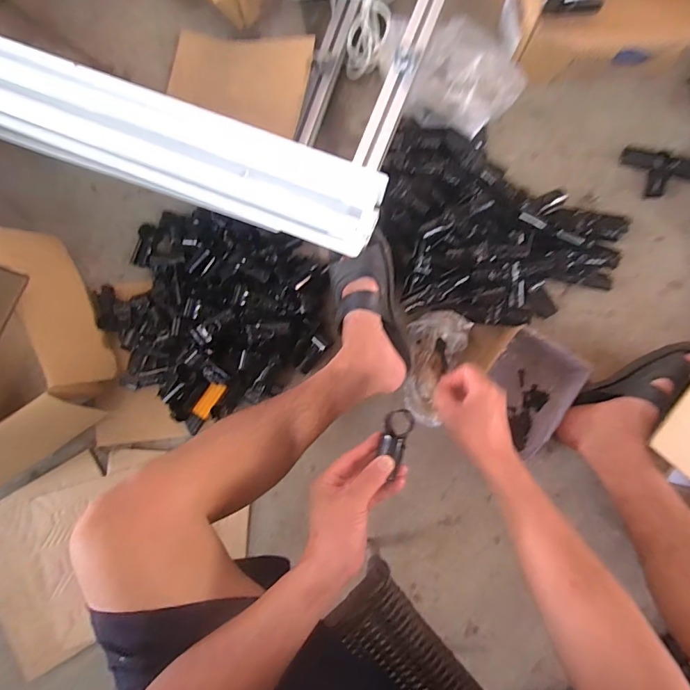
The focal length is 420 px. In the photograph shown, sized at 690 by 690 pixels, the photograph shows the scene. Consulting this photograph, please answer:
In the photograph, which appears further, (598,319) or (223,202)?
(598,319)

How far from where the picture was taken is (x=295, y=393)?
60.8 centimetres

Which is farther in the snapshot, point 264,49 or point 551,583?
point 264,49

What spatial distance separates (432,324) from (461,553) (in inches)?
16.12

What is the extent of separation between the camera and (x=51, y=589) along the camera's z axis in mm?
813

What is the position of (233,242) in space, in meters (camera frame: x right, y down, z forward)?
(-0.203, -0.186, 0.761)

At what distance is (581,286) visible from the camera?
0.76 m

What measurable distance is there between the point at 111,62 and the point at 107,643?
3.414ft

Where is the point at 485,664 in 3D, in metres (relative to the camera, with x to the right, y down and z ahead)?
(0.245, 0.555, 0.728)

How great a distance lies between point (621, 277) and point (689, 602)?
0.51 m

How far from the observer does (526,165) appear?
783 mm

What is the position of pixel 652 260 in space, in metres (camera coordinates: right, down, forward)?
(0.561, -0.154, 0.765)

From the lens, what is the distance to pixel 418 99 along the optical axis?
0.76 m

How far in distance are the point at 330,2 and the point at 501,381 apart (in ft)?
2.66

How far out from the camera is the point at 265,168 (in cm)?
62.3

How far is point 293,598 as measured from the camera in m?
0.42

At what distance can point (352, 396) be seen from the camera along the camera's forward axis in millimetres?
647

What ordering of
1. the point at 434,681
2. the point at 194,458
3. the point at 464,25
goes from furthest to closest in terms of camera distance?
the point at 464,25
the point at 434,681
the point at 194,458

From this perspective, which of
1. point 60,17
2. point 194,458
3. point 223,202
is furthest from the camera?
point 60,17

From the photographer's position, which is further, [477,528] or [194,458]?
[477,528]

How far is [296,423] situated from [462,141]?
1.944 ft

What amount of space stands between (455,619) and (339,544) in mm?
458

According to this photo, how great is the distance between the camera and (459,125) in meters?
0.77
